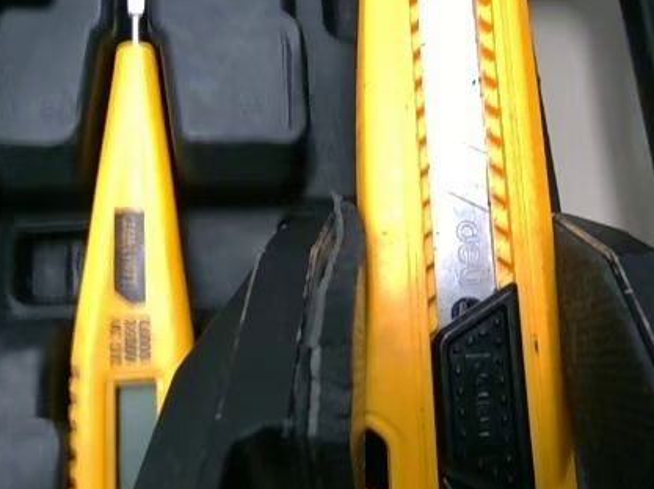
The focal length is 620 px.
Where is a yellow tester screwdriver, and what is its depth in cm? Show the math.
Location: (135, 322)
Endpoints: (80, 291), (188, 306)
Apparent span = √((188 − 80)² + (306 − 291)²) = 109 px
Actual span ≈ 1.6 cm
Depth = focal length × actual span ÷ apparent span = 620 × 1.6 ÷ 109 = 9.1 cm
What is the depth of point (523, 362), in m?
0.09
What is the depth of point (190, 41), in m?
0.11
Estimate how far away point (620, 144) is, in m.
0.13
